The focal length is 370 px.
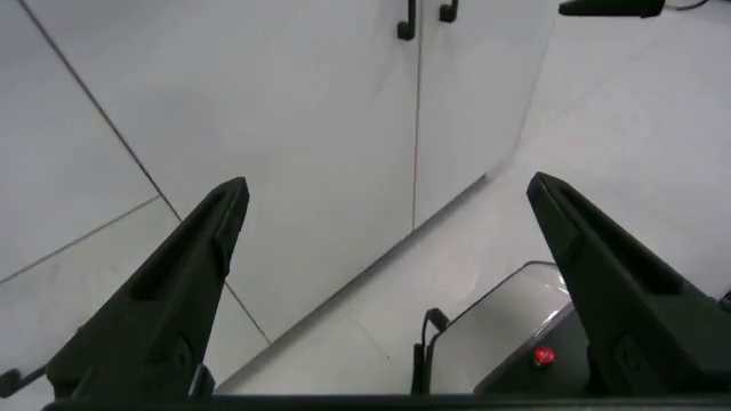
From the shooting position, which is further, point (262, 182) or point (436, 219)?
point (436, 219)

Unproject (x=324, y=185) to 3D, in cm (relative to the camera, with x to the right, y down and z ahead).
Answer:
(-5.9, -3.7, 56.8)

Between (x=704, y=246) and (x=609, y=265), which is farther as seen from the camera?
(x=704, y=246)

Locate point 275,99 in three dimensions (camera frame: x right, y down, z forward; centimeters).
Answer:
(-10.1, -12.7, 43.2)

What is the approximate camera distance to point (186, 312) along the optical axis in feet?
0.280

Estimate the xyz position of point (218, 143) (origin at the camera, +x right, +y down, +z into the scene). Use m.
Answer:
(-0.160, -0.074, 0.413)

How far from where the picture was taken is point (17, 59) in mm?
271

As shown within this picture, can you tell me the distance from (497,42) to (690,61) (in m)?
1.175

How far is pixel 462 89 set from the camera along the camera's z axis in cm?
67.9

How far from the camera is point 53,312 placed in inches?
15.36

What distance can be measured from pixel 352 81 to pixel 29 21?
32.2 centimetres

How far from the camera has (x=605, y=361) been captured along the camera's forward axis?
91 millimetres

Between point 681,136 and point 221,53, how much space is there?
135.5 centimetres

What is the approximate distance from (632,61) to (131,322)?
1748 mm

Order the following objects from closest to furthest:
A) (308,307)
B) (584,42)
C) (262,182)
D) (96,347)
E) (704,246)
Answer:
(96,347) < (262,182) < (308,307) < (704,246) < (584,42)

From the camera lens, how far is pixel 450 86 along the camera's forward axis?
65.3cm

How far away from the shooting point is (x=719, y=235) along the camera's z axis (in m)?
0.921

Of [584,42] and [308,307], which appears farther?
[584,42]

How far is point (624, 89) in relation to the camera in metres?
1.272

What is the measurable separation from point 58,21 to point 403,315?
764 mm

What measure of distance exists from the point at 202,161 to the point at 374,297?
0.577 metres

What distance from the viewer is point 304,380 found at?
2.547 feet

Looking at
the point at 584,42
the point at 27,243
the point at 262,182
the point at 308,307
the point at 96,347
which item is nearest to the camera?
the point at 96,347
